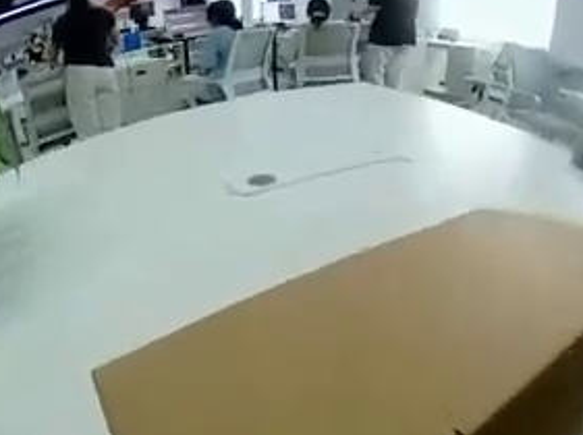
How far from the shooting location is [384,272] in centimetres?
20.3

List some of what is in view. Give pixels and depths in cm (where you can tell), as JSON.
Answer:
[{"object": "small cable port", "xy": [258, 183]}, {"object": "white table", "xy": [54, 317], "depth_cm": 37.7}, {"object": "closed brown cardboard shoe box", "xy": [386, 380], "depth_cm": 12.4}]

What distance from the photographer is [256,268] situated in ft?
1.389

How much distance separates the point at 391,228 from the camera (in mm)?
482

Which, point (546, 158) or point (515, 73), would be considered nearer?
point (546, 158)

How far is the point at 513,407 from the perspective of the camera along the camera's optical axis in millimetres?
106

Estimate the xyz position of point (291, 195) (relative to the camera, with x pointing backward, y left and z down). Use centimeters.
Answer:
(-56.7, 0.0, -2.8)

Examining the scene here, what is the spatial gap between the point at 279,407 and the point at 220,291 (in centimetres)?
27.7

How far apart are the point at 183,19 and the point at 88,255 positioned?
298.1cm

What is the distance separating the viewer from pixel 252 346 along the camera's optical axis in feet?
0.528

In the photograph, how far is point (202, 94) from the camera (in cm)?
282.2

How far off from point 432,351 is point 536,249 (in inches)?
4.21

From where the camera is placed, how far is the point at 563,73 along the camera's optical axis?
3433 mm

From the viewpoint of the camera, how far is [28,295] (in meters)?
0.418

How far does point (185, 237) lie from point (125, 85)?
8.535 ft

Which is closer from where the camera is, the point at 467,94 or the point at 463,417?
the point at 463,417

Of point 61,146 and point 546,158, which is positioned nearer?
point 546,158

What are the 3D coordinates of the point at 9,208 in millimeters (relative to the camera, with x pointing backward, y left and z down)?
(-666, 494, -57)
